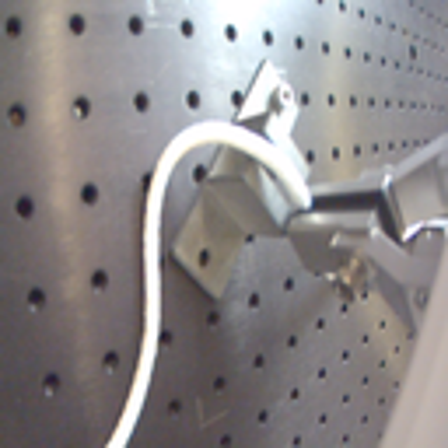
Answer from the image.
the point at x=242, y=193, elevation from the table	2.2 cm
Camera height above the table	13.5 cm
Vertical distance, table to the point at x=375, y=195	7.3 cm
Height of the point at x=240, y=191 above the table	2.2 cm
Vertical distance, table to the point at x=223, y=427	0.0 cm
